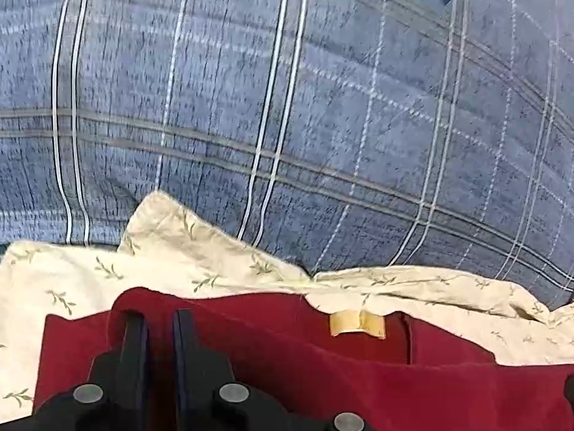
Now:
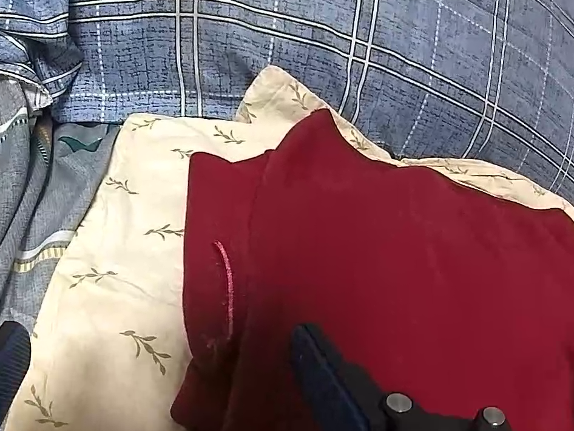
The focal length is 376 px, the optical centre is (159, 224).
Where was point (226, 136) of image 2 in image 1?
[107, 271]
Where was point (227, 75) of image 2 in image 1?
[112, 198]
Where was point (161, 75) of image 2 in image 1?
[45, 196]
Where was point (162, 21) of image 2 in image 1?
[40, 141]
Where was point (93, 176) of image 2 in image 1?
out of view
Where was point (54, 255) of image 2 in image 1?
out of view
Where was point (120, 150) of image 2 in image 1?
out of view
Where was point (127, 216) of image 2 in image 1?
out of view
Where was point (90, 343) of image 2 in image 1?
out of view
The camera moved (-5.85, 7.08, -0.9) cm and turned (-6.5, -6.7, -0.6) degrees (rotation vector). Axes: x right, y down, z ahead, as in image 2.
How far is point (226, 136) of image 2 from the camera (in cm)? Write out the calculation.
Match in image 1: (107, 271)
Lens distortion: small
With the camera's turn undone = (107, 271) rotated by (6.5, 6.7, 0.6) degrees = (151, 228)
Parallax in y = 228 - 136 = 92 px
Pixels from centre = 228 - 224 = 4 px
Depth = (focal length * move down - pixels from centre * move ahead) / parallax = (376 * 7.08 - 4 * (-0.9)) / 92 = (2662.08 - (-3.6)) / 92 = 2665.68 / 92 = 29.0 cm
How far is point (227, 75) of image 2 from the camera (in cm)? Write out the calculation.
Match in image 1: (112, 198)
Lens distortion: too large to triangulate
Depth ~ 28.9 cm
